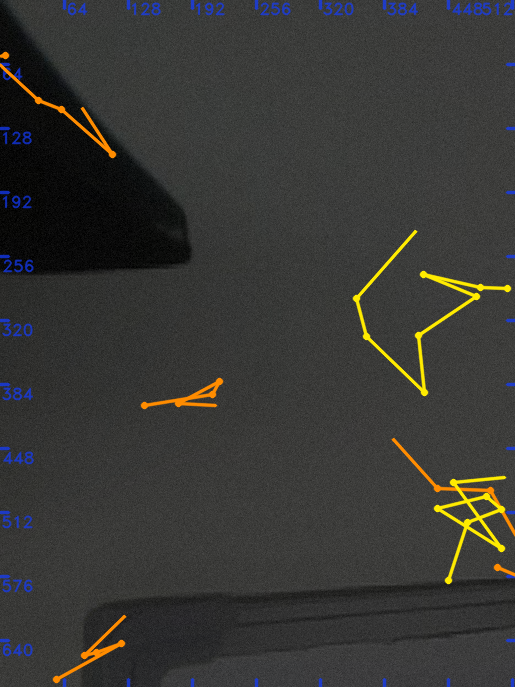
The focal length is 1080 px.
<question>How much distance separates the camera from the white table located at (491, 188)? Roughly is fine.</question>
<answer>48 cm</answer>
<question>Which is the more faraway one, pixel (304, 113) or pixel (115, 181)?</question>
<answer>pixel (304, 113)</answer>
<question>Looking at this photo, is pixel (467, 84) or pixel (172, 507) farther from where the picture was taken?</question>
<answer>pixel (467, 84)</answer>
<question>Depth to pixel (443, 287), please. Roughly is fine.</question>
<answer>45 cm</answer>
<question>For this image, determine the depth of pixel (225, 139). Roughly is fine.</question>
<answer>41 cm</answer>
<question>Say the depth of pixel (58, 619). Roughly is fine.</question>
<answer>35 cm</answer>
